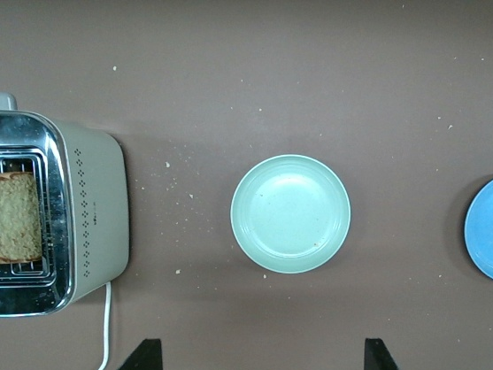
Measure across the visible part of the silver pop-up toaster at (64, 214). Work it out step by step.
Real size ≈ 22.9 cm
Opposite edges: (64, 122), (64, 306)
Apparent size = 306 - 122 = 184 px
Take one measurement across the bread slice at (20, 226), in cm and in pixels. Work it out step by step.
Real size ≈ 10.6 cm
Opposite edges: (20, 172), (20, 262)
Apparent size = 262 - 172 = 90 px
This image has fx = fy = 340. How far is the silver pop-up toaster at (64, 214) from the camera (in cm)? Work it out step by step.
Depth = focal length · real size / apparent size = 340 · 22.9 / 184 = 42.3 cm
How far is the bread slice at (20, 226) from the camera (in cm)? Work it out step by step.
Depth = focal length · real size / apparent size = 340 · 10.6 / 90 = 40.0 cm
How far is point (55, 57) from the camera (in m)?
0.56
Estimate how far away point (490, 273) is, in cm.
58.5
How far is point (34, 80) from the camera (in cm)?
55.7
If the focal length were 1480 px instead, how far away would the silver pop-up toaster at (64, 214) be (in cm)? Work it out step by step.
Depth = focal length · real size / apparent size = 1480 · 22.9 / 184 = 184.2 cm
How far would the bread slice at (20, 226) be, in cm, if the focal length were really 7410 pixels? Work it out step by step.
Depth = focal length · real size / apparent size = 7410 · 10.6 / 90 = 872.7 cm
